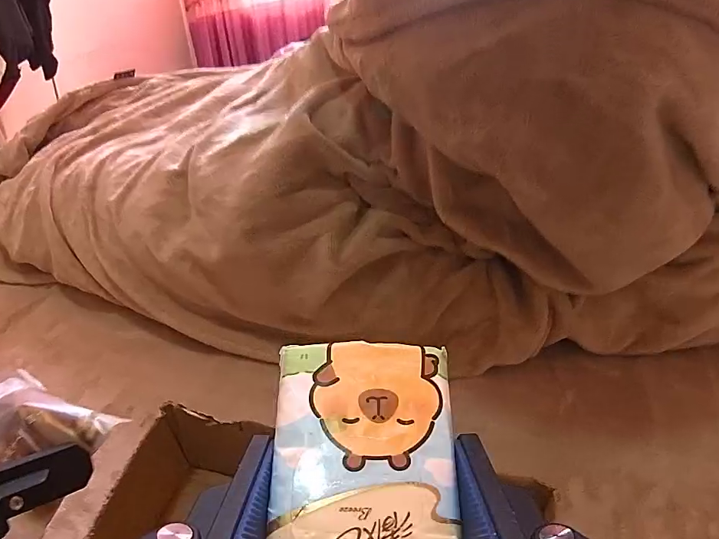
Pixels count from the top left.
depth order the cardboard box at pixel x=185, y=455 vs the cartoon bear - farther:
cardboard box
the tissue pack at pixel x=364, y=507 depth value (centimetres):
10.0
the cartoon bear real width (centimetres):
3.3
